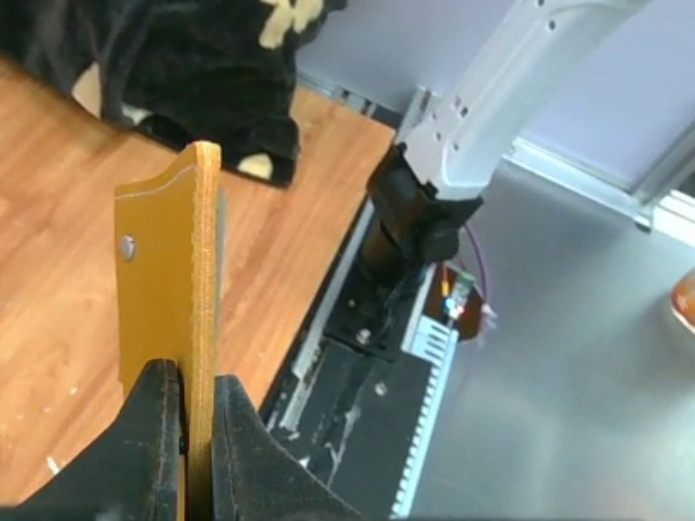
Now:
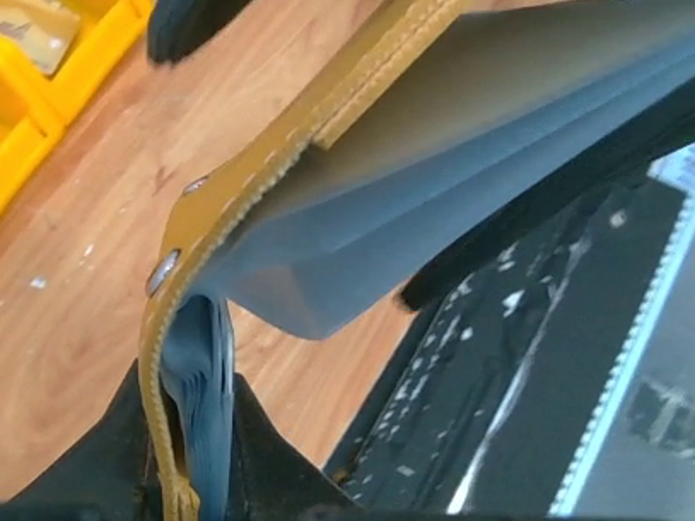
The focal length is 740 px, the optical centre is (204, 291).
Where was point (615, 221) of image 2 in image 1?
[379, 390]
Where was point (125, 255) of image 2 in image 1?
out of view
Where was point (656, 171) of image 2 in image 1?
[407, 346]
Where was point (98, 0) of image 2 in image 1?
out of view
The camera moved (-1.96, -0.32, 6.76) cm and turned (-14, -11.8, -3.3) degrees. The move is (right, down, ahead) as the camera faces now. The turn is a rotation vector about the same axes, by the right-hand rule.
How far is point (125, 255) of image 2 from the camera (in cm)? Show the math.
In image 1: out of view, so can't triangulate
Depth by eye ≈ 51.0 cm
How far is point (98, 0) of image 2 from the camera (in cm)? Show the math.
In image 1: out of view, so can't triangulate
Depth by eye ≈ 55.4 cm
